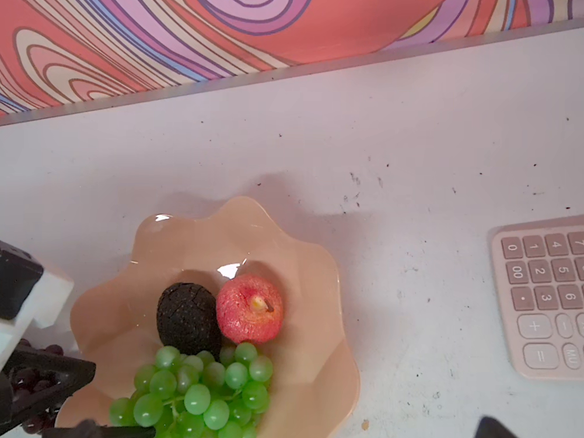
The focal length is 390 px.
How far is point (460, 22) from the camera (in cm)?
50.7
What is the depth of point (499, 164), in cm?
42.3
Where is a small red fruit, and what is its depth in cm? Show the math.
Pixel: (251, 307)
Opposite edges: (216, 308), (283, 308)
Span in the image = 283 − 216 = 67 px
True span ≈ 5.9 cm
Distance = focal length × true span ÷ span in the image = 390 × 5.9 ÷ 67 = 34.3 cm
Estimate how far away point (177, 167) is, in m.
0.496
